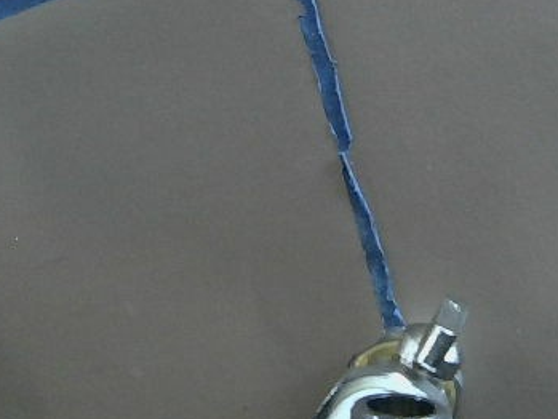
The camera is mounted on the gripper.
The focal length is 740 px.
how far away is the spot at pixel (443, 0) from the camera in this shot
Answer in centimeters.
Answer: ~27.6 cm
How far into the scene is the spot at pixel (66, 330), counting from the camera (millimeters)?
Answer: ~338 mm
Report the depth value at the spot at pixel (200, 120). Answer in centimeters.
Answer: ~31.1 cm
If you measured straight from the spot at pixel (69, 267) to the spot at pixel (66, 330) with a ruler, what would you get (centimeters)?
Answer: ~2.8 cm
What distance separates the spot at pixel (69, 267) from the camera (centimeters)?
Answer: ~33.5 cm
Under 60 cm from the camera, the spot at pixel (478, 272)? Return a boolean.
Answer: true
